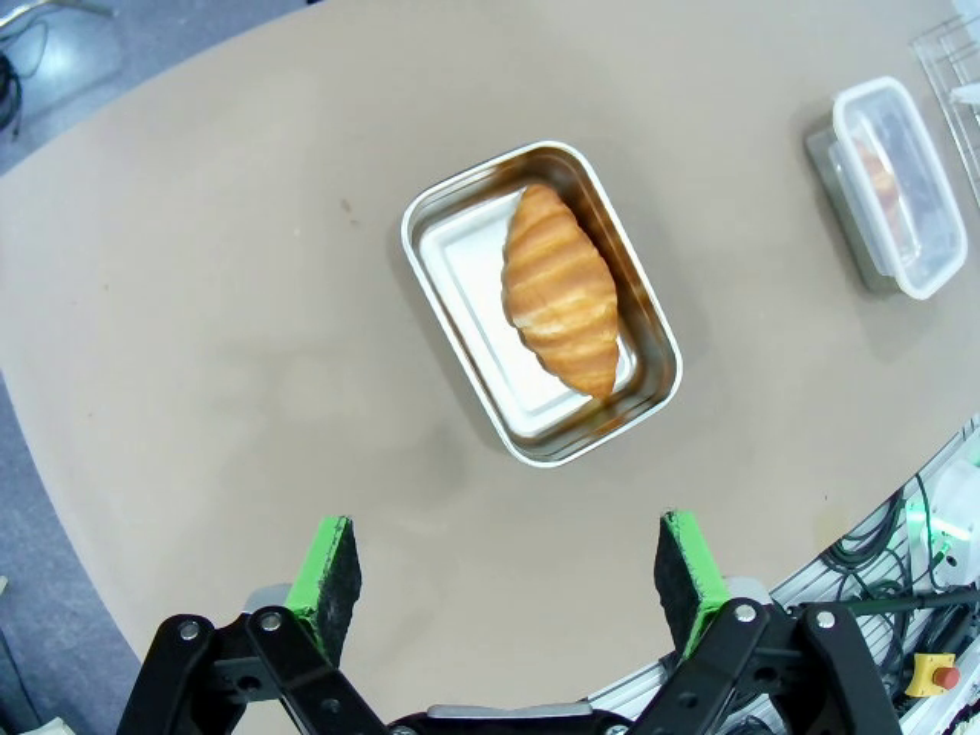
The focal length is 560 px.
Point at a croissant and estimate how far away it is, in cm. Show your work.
Location: (559, 290)
Opposite edges: (554, 192), (565, 383)
Size in the image = sqrt((565 - 554)^2 + (383 - 192)^2) = 191 px
Actual size ≈ 12.5 cm
Distance from the camera = focal length * actual size / size in the image = 560 * 12.5 / 191 = 36.6 cm
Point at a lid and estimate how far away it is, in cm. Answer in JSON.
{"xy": [893, 167], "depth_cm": 42.2}
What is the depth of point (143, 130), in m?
0.332
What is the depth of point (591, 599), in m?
0.400
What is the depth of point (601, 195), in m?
0.323
